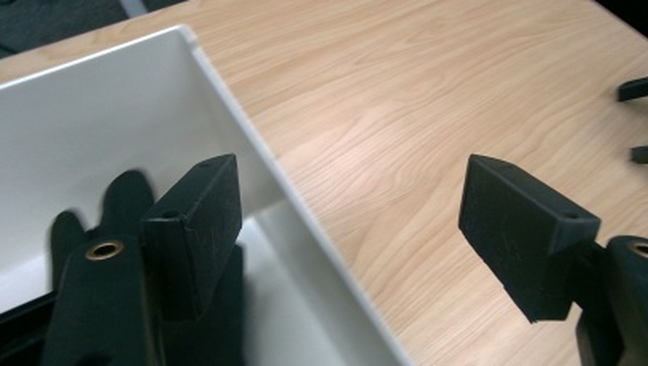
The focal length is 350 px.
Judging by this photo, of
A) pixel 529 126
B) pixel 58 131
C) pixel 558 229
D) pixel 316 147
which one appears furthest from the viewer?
pixel 529 126

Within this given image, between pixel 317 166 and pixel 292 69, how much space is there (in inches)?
4.92

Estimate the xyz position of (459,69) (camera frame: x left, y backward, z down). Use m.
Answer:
(-0.160, -0.405, -0.135)

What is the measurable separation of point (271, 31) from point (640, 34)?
0.569 m

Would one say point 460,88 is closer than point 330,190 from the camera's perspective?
No

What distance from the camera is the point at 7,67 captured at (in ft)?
1.105

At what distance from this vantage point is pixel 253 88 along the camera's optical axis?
360 mm

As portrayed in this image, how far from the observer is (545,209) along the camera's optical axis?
0.240 ft

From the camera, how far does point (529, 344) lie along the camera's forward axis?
0.882ft

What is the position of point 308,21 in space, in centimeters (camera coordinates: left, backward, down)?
(1.9, -41.7, -19.6)

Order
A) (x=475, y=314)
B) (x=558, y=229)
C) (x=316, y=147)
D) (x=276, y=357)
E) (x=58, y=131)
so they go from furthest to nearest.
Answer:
(x=316, y=147), (x=475, y=314), (x=276, y=357), (x=58, y=131), (x=558, y=229)

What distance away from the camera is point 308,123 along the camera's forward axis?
13.64 inches

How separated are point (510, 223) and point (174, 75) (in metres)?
0.191

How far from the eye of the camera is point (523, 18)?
1.540 feet

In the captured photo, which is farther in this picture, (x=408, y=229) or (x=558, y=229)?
(x=408, y=229)

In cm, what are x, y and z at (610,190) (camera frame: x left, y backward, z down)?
(-29.5, -34.9, 0.7)

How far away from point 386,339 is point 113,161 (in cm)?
20.6

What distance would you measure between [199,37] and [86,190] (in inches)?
8.97

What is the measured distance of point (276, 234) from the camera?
0.873 feet

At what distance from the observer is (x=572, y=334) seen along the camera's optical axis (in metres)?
0.276

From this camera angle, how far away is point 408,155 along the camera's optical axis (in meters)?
0.340

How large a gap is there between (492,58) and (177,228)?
45.6 cm
